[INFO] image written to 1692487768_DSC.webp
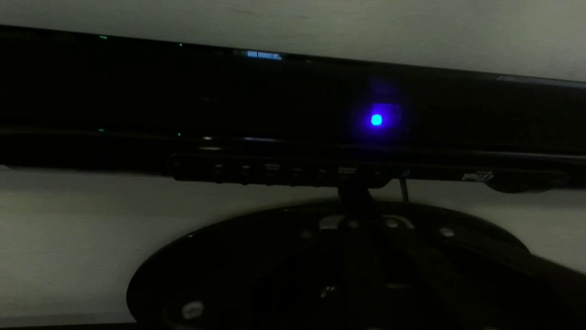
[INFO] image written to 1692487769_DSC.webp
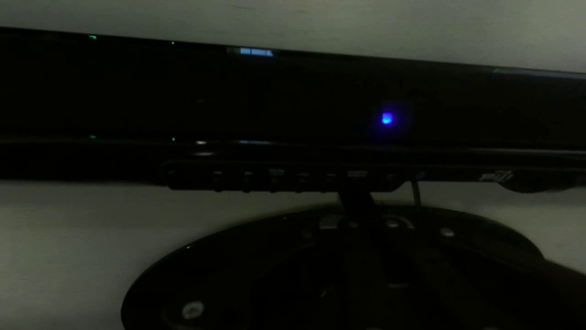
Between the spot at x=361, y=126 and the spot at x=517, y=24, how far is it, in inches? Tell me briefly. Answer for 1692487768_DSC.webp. 6 in or so.
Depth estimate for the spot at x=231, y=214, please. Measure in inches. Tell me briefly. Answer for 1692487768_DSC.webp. 11 in, roughly.
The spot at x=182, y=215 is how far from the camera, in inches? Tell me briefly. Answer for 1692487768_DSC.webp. Estimated at 11 in.
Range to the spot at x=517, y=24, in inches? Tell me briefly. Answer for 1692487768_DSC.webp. About 9 in.
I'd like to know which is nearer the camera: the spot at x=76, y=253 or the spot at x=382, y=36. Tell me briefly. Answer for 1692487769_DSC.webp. That would be the spot at x=382, y=36.
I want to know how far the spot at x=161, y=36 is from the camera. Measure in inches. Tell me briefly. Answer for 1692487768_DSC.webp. Maybe 8 in.
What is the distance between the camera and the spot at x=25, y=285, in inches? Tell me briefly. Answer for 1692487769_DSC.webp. The camera is 11 in from the spot at x=25, y=285.
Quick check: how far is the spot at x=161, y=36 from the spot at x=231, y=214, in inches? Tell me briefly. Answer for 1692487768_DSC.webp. They're about 6 in apart.
